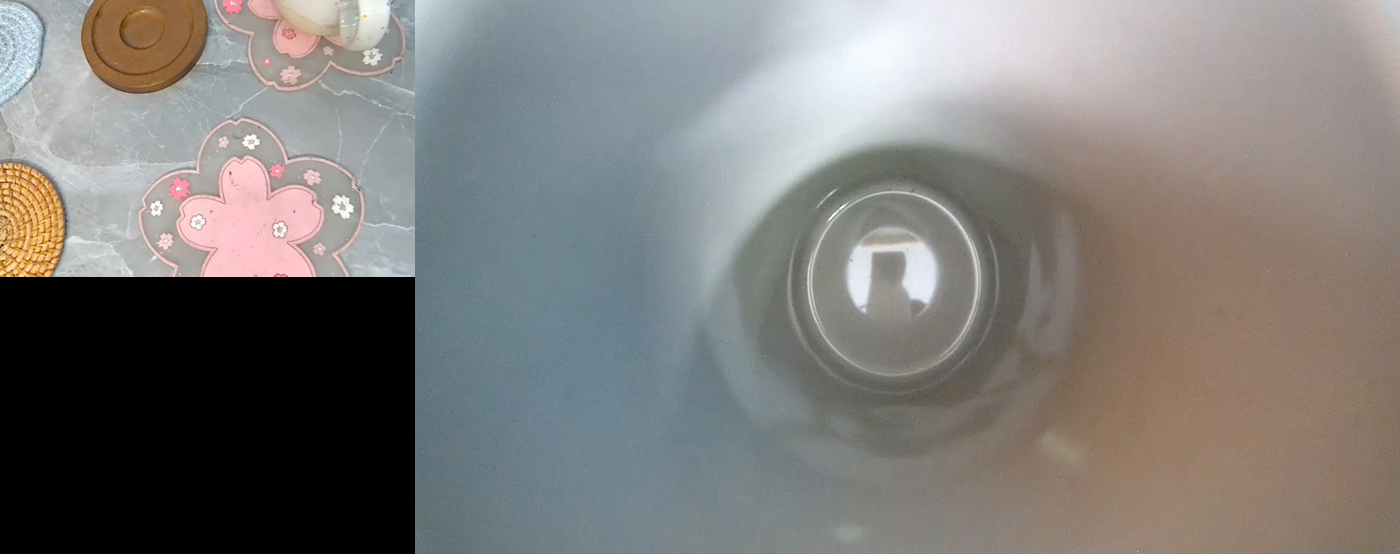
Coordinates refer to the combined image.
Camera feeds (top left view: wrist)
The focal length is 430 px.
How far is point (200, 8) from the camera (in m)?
0.366
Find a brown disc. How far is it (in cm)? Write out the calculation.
Location: (144, 32)
Opposite edges: (81, 32), (207, 32)
Apparent size = 207 - 81 = 126 px
Physical size: about 10.9 cm
Depth = focal length * physical size / apparent size = 430 * 10.9 / 126 = 37.2 cm
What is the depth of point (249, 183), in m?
0.313
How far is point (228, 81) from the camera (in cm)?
34.8
